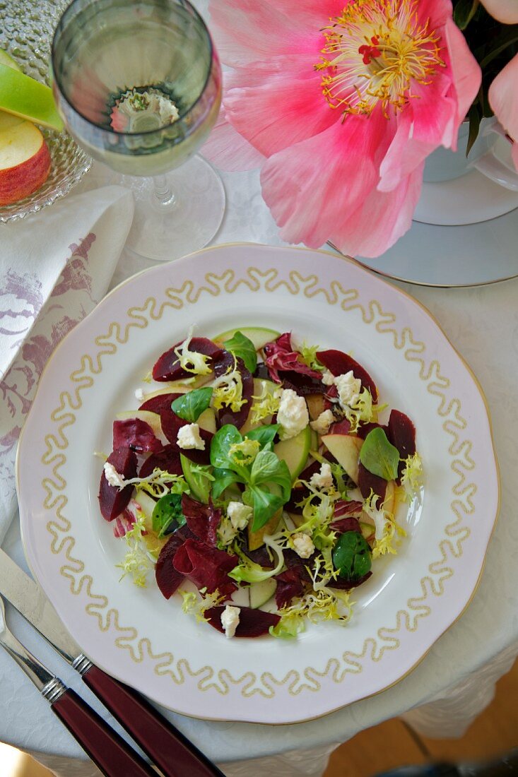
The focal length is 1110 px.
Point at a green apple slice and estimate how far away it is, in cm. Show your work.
Pixel: (251, 335)
Endpoints: (217, 335), (278, 335)
Size in pixels = 278 − 217 = 61 px
Actual size ≈ 3.5 cm
Depth = focal length × actual size ÷ size in pixels = 1110 × 3.5 ÷ 61 = 63.7 cm
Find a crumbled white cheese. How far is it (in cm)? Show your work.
Pixel: (292, 414)
Endpoints: (290, 438), (292, 388)
Size in pixels = √((292 − 290)² + (438 − 388)²) = 50 px
Actual size ≈ 2.7 cm
Depth = focal length × actual size ÷ size in pixels = 1110 × 2.7 ÷ 50 = 59.9 cm
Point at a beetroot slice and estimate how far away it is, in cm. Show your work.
Pixel: (246, 621)
Endpoints: (205, 616), (277, 623)
Size in pixels = √((277 − 205)² + (623 − 616)²) = 72 px
Actual size ≈ 3.9 cm
Depth = focal length × actual size ÷ size in pixels = 1110 × 3.9 ÷ 72 = 60.1 cm
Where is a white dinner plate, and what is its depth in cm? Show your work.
Pixel: (157, 621)
Endpoints: (180, 259), (336, 706)
Size in pixels = √((336 − 180)² + (706 − 259)²) = 473 px
Actual size ≈ 26.6 cm
Depth = focal length × actual size ÷ size in pixels = 1110 × 26.6 ÷ 473 = 62.4 cm
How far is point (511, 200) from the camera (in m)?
0.650
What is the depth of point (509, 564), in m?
0.621
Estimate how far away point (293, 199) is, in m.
0.510
